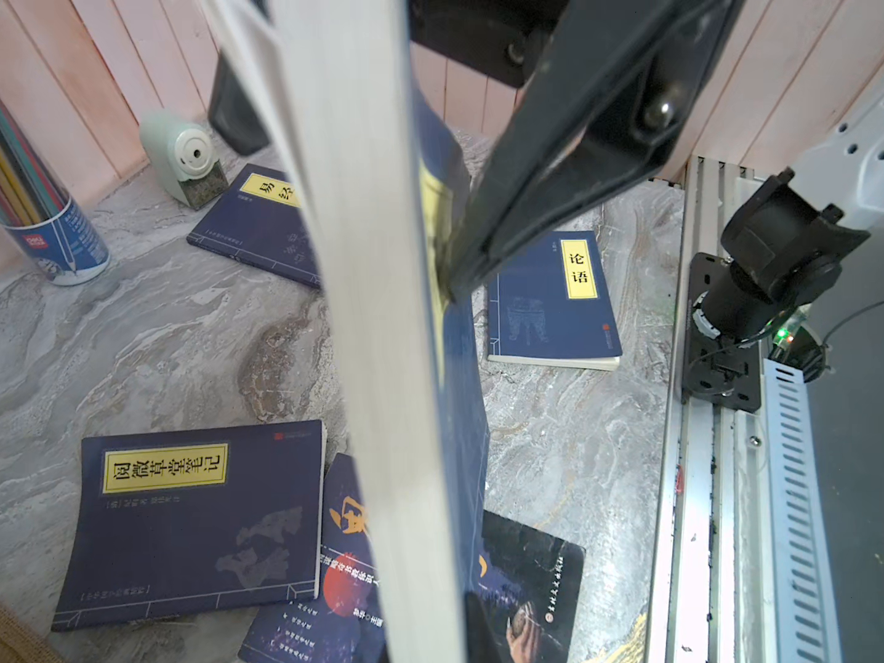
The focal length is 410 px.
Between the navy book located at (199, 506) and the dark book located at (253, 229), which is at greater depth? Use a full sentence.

Between the navy book located at (199, 506) and the dark book located at (253, 229), the greater distance from the camera belongs to the dark book.

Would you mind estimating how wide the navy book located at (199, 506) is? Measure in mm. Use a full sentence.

The navy book located at (199, 506) has a width of 183 mm.

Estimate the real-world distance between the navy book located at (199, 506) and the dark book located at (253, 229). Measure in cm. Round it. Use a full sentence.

The straight-line distance between the navy book located at (199, 506) and the dark book located at (253, 229) is 30 cm.

